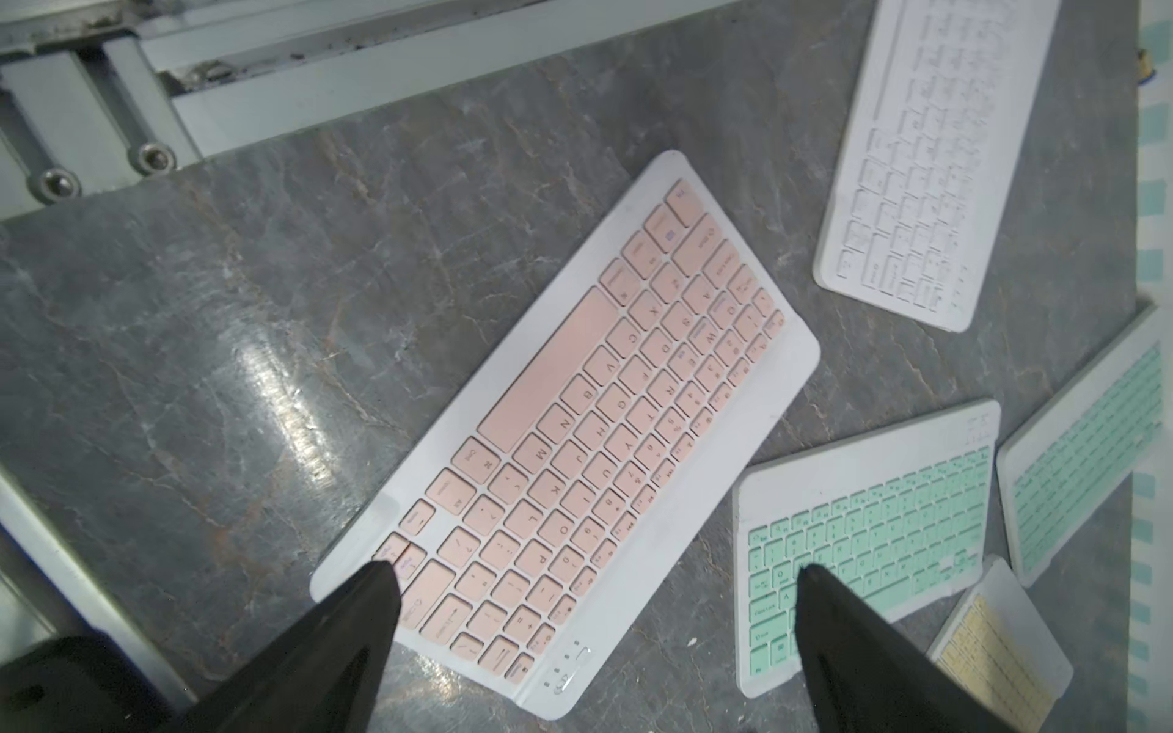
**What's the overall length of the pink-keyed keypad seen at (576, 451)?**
approximately 23.1 cm

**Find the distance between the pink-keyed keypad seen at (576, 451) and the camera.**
approximately 19.9 cm

